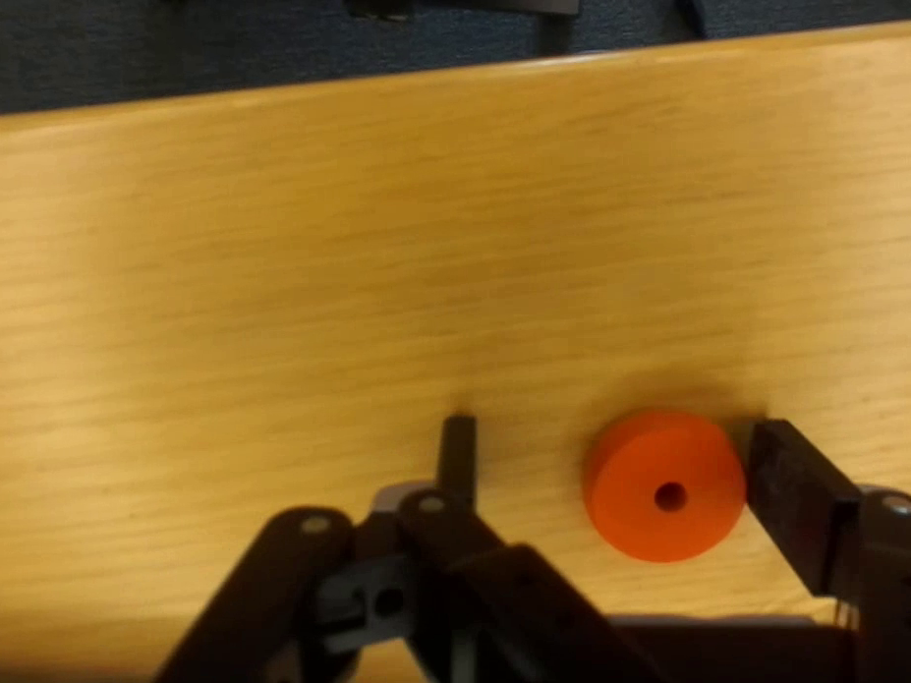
How wide is the orange disc from the gripper's point of view? approximately 0.037 m
Camera distance of the orange disc? approximately 0.167 m
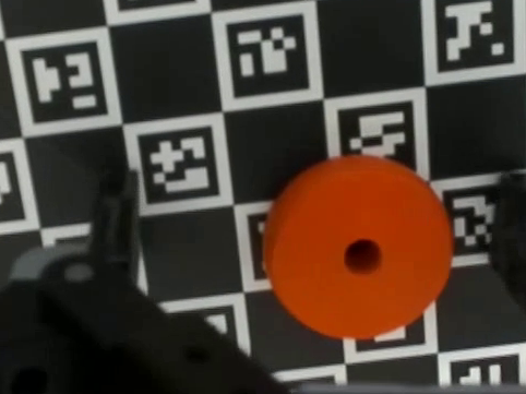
Camera distance of the orange disc at column 356, row 251? approximately 0.161 m
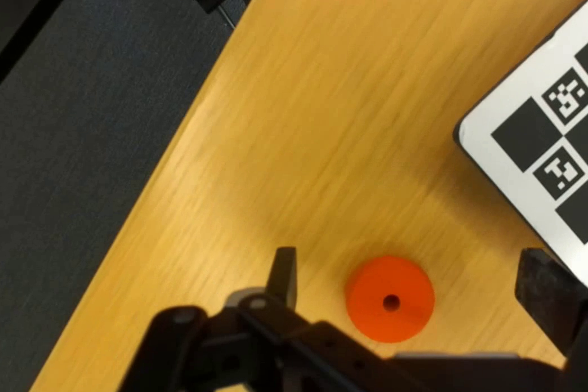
Camera distance of the checkered board? approximately 0.155 m
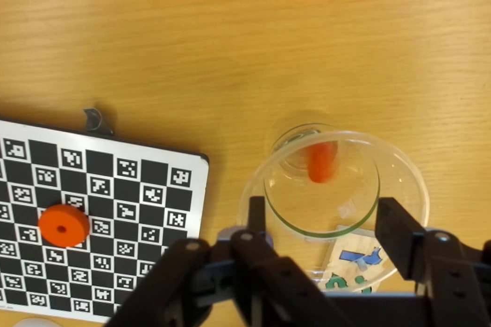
Camera distance of the checkered board? approximately 0.257 m
